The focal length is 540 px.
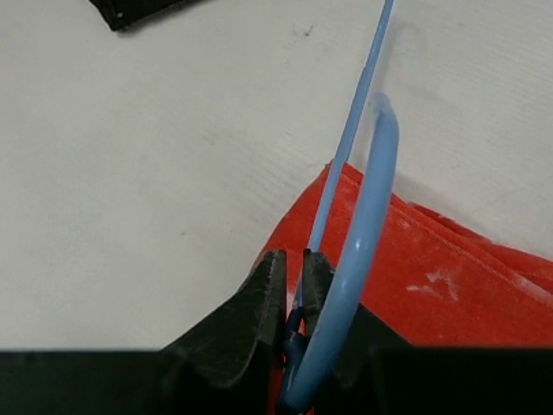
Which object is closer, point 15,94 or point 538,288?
point 538,288

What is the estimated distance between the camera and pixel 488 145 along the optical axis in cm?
28.5

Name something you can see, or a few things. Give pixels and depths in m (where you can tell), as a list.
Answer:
- trousers [489,294]: 0.224 m
- hanger [372,208]

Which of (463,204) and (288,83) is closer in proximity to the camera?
(463,204)

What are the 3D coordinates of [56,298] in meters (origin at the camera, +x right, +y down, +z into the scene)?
(-0.136, 0.056, 0.339)

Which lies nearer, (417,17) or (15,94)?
(417,17)

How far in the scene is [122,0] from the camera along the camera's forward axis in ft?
1.176

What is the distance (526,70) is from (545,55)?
1.3 cm

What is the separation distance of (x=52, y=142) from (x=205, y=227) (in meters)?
0.134

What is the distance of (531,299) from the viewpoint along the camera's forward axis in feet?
0.717

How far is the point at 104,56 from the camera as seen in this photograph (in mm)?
377

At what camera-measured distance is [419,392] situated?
35 mm

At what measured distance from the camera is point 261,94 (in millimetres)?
333

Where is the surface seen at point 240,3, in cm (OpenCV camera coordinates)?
(-2.4, -13.6, 35.5)

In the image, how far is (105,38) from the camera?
0.380 m

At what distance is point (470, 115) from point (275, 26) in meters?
0.136

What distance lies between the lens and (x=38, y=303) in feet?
1.120

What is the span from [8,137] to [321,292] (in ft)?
1.134
